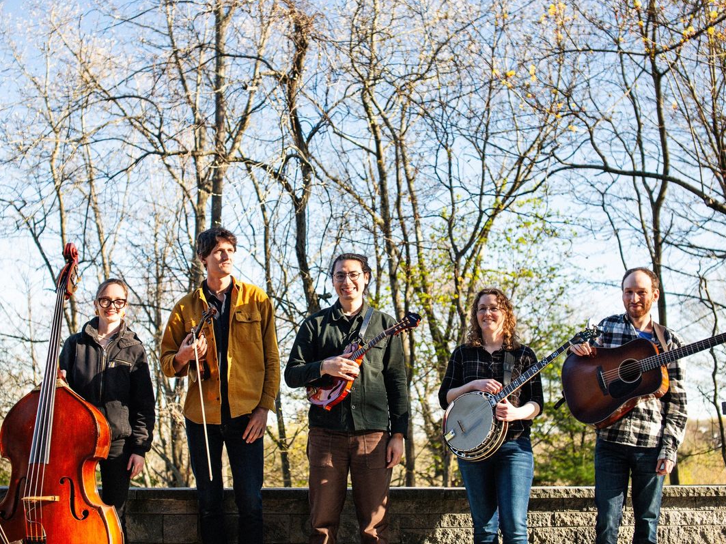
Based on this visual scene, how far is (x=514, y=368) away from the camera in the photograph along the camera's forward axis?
4.02m

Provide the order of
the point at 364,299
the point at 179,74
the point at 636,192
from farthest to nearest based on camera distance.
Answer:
the point at 636,192 → the point at 179,74 → the point at 364,299

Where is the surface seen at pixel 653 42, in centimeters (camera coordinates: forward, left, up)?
(890, -337, 266)

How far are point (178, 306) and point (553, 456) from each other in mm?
12135

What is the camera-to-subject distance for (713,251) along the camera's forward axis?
11.9 m

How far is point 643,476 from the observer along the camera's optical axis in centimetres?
390

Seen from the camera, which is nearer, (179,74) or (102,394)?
(102,394)

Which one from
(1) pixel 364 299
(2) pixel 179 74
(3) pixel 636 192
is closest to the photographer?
(1) pixel 364 299

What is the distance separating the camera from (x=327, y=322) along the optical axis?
13.7 feet

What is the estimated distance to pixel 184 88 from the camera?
1208cm

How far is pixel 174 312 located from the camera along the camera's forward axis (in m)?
4.21

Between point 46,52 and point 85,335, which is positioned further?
point 46,52

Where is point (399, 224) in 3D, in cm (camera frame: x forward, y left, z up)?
(1171, -56, 73)

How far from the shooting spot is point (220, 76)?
972 cm

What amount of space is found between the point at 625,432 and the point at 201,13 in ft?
21.8

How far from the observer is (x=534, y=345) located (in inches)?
569

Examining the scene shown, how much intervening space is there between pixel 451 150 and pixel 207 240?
7337mm

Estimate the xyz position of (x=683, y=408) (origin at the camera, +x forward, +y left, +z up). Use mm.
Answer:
(3941, -1647, -701)

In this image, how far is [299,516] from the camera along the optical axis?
457 cm

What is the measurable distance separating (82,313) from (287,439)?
644cm

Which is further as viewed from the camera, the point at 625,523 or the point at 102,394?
the point at 625,523

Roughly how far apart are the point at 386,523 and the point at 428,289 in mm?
8638

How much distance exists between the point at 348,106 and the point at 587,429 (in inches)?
327
